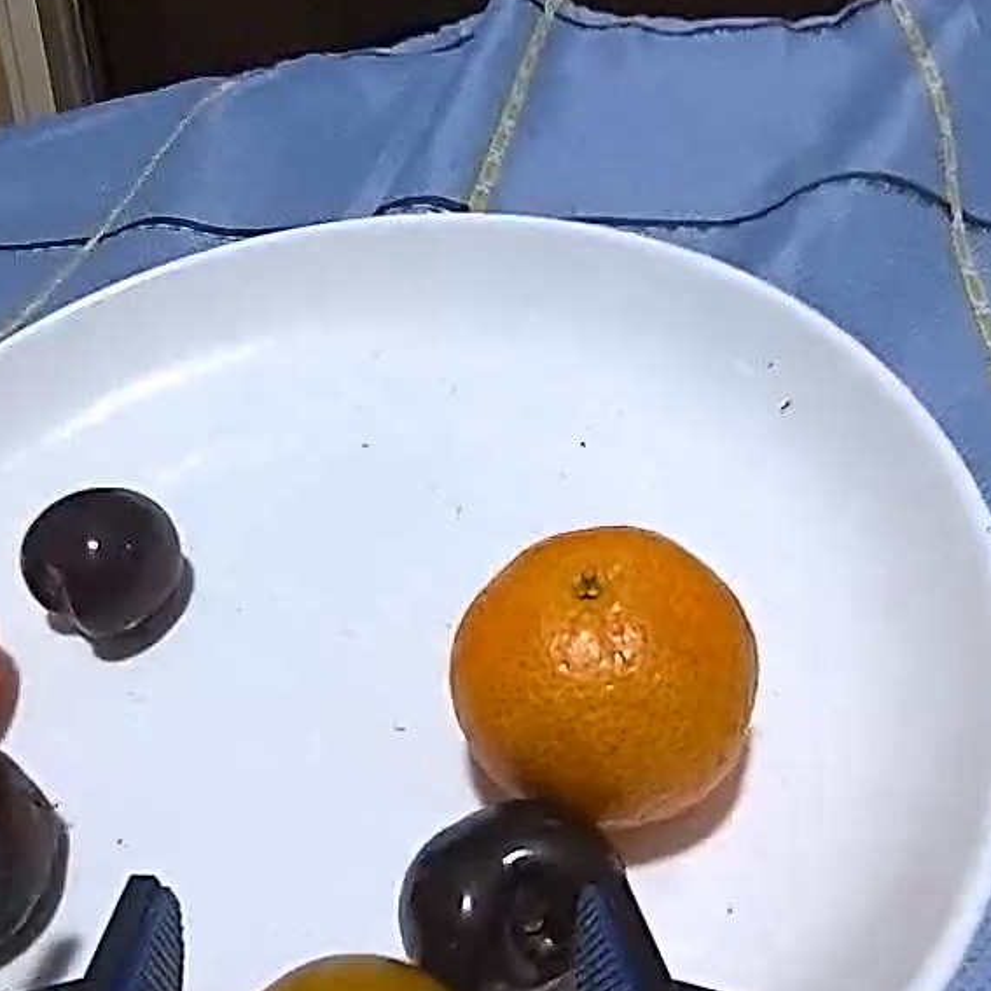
[request] is the dark fruit @ (x=98, y=556) over 5 centimetres wide
(yes/no)
[reply] No.
[request] Report the depth value at the white plate. (in centimetres) A rough figure will do. Don't use digits.
[reply] Twenty-six centimetres.
